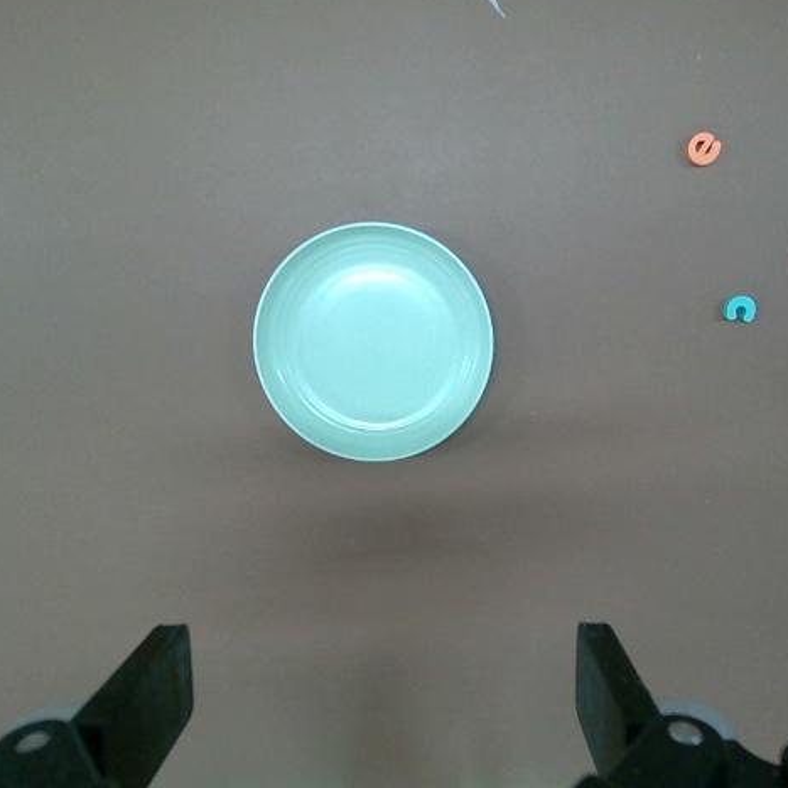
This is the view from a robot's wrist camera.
To get my fingers lined up with the green plate near (372, 328), which way and how far do I move sideways?
Answer: 3.7 cm left
Is the green plate near (372, 328) still farther away than 20 cm along the line the tool tip is pointing?
Answer: yes
Relative to the claw's center line in the wrist camera, how far up or down is the green plate near (372, 328)?
Answer: 8.0 cm up
